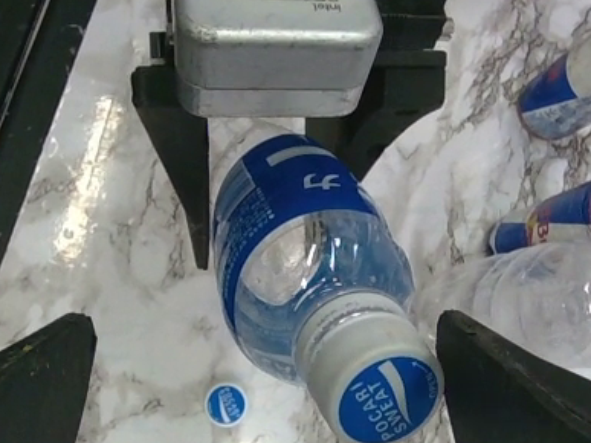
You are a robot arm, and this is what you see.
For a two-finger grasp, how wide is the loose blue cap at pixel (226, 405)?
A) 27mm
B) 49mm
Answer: A
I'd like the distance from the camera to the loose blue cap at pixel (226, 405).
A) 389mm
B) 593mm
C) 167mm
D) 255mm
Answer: A
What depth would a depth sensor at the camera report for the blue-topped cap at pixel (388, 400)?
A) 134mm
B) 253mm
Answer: A
